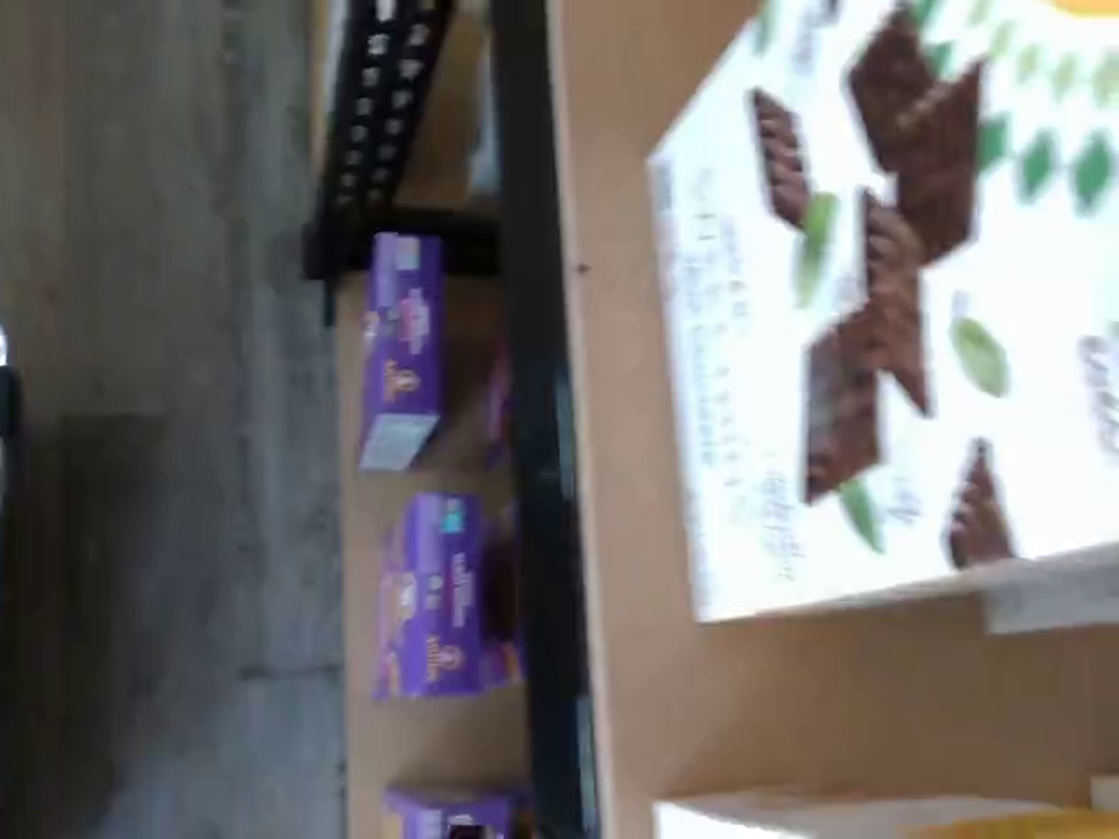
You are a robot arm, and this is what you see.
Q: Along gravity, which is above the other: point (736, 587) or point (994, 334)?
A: point (994, 334)
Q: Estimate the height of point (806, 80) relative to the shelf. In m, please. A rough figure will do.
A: 0.09 m
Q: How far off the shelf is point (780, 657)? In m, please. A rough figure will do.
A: 0.00 m
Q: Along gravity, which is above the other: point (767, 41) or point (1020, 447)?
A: point (1020, 447)
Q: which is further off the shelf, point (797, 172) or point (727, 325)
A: point (797, 172)
